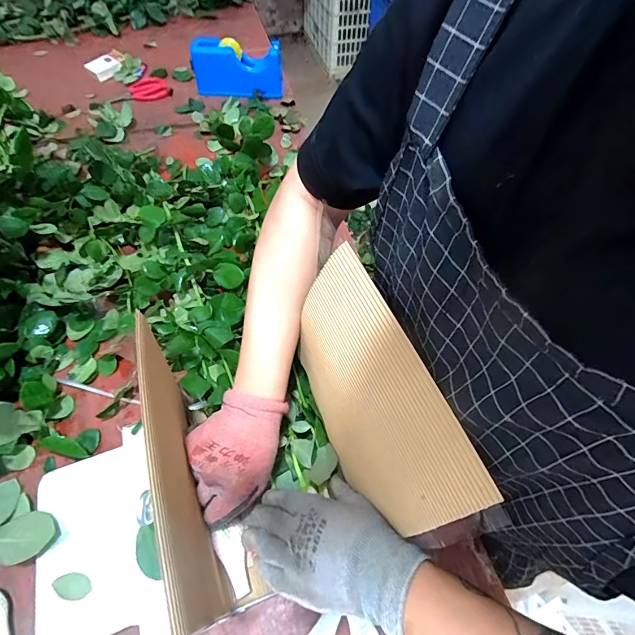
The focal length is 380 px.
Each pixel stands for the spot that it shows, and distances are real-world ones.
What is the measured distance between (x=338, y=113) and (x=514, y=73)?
0.157 meters

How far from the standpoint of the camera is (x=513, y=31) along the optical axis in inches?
7.10

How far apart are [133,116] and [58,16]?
72.1 cm

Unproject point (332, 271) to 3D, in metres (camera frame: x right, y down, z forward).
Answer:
(0.013, -0.039, 0.324)

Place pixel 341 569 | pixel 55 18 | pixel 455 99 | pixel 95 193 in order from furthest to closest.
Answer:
1. pixel 55 18
2. pixel 95 193
3. pixel 341 569
4. pixel 455 99

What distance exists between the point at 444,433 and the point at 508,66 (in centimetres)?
20.3

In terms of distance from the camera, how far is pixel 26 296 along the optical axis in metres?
0.572

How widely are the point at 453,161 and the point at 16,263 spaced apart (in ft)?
2.003

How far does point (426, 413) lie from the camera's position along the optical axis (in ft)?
0.834

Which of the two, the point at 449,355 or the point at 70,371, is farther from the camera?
the point at 70,371

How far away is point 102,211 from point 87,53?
2.529 ft

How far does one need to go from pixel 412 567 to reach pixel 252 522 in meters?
0.168

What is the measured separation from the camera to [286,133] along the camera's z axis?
852 mm

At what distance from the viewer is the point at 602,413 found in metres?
0.154

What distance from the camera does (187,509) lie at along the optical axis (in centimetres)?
31.7

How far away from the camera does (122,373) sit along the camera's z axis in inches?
20.58

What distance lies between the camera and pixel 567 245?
158 mm

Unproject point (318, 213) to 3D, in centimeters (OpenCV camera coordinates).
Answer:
(0.1, -9.6, 35.5)

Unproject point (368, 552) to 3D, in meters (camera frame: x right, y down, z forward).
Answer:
(0.038, 0.178, 0.291)

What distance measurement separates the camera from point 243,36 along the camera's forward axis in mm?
1302

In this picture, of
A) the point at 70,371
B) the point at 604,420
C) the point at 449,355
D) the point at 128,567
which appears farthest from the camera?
the point at 70,371

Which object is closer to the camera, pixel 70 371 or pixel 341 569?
pixel 341 569

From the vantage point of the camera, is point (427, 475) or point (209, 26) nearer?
point (427, 475)
